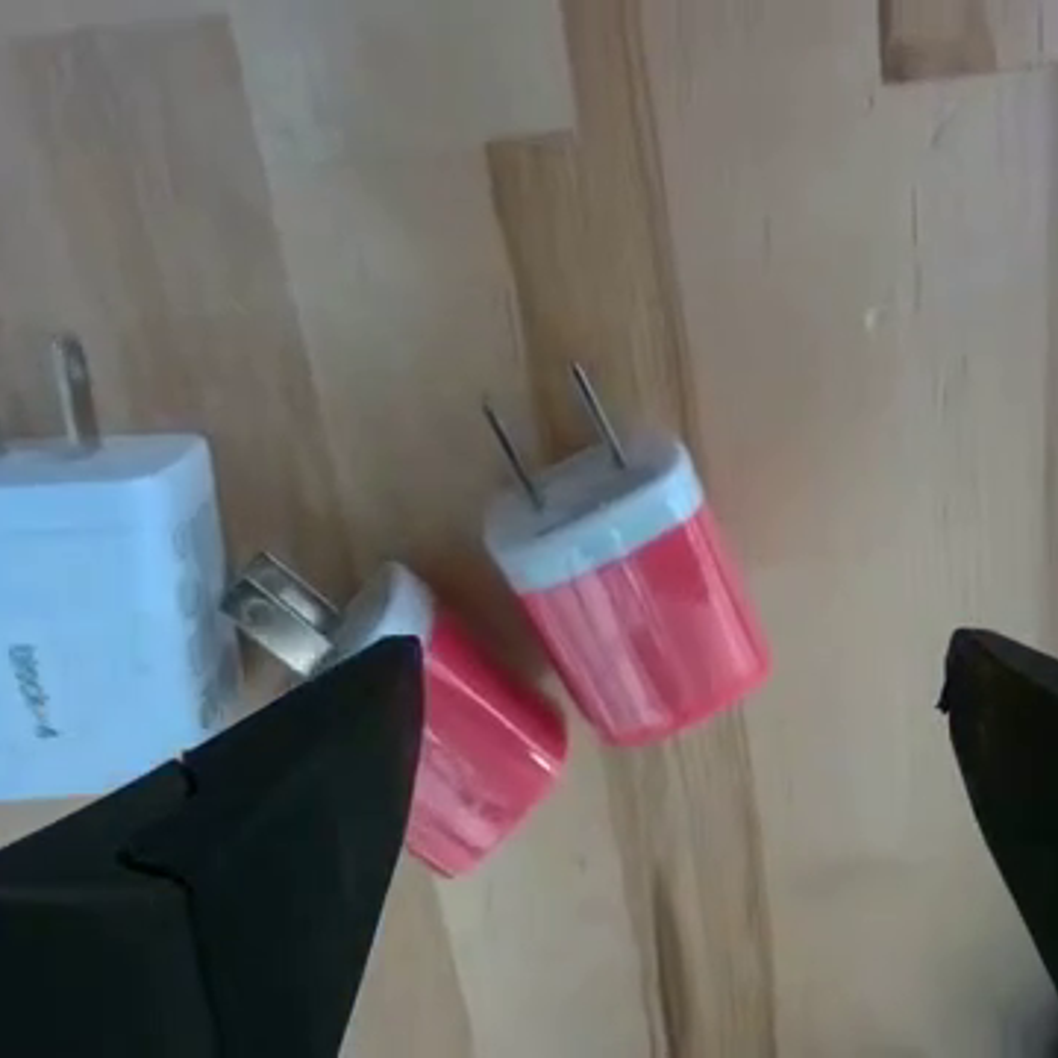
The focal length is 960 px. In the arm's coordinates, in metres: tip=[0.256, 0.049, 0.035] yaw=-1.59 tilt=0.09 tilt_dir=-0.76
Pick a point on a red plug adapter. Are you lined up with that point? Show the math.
Red plug adapter: at (603, 542)
Going straight down, the gripper lands at: (689, 626)
Offset right in the picture ~ -0.011 m
Offset up in the picture ~ 0.012 m
Picture right, in the arm's axes = (cos(yaw), sin(yaw)) = (cos(-1.59), sin(-1.59)) = (-0.019, -1.000)
Picture up, in the arm's axes = (-sin(yaw), cos(yaw)) = (1.000, -0.019)
Move = offset right * picture right + offset up * picture up = -0.011 * (-0.019, -1.000) + 0.012 * (1.000, -0.019) = (0.012, 0.011) m
Goal = tip + move = (0.256, 0.049) + (0.012, 0.011) = (0.268, 0.060) m
Length of the move = sqrt(0.012**2 + 0.011**2) = 0.016 m
Lined up (within 0.02 m)? 0.016 < 0.02, so yes
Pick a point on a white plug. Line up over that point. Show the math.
White plug: at (36, 542)
Going straight down, the gripper lands at: (689, 626)
Offset right in the picture ~ -0.083 m
Offset up in the picture ~ 0.012 m
Picture right, in the arm's axes = (cos(yaw), sin(yaw)) = (cos(-1.59), sin(-1.59)) = (-0.019, -1.000)
Picture up, in the arm's axes = (-sin(yaw), cos(yaw)) = (1.000, -0.019)
Move = offset right * picture right + offset up * picture up = -0.083 * (-0.019, -1.000) + 0.012 * (1.000, -0.019) = (0.014, 0.083) m
Goal = tip + move = (0.256, 0.049) + (0.014, 0.083) = (0.270, 0.132) m
Length of the move = sqrt(0.014**2 + 0.083**2) = 0.084 m
Lined up already (within 0.02 m)? 0.084 >= 0.02, so no
